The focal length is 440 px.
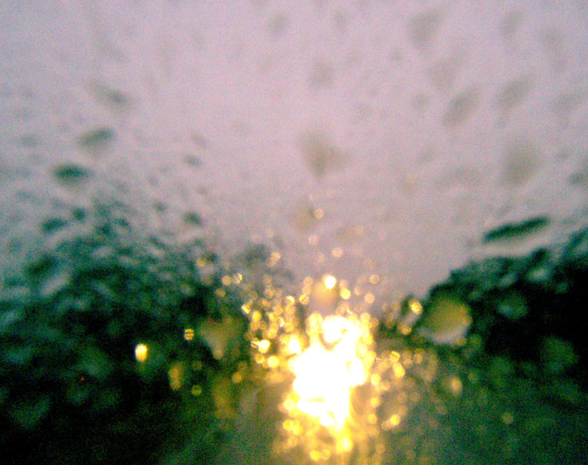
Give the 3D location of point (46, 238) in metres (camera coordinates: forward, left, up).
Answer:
(14.93, 7.82, -0.33)

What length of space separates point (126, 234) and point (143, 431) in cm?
1068

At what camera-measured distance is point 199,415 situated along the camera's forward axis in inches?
348

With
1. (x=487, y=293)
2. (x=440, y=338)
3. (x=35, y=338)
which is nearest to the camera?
(x=487, y=293)

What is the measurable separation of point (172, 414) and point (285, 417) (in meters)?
2.34

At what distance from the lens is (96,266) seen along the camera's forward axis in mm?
16233

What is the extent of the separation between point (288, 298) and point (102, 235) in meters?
49.2

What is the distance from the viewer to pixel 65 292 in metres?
14.6

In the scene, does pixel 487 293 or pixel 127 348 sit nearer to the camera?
pixel 127 348

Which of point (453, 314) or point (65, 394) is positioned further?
point (453, 314)

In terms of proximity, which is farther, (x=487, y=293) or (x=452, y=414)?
(x=487, y=293)

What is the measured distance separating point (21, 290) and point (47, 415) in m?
6.11

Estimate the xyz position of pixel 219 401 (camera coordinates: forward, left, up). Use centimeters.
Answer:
(1055, 188, -419)

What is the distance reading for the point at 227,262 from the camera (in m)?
27.4

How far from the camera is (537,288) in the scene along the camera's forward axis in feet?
74.3

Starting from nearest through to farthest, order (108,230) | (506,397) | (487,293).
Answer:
(506,397) → (108,230) → (487,293)

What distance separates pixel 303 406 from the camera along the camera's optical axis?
9.52m

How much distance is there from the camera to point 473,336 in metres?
30.9

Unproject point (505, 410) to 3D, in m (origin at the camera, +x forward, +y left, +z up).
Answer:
(8.34, -4.38, -3.61)

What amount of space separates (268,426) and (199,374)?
49.7 ft

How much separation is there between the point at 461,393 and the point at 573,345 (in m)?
9.98

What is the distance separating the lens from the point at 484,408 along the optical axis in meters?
8.53

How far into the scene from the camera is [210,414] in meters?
9.12
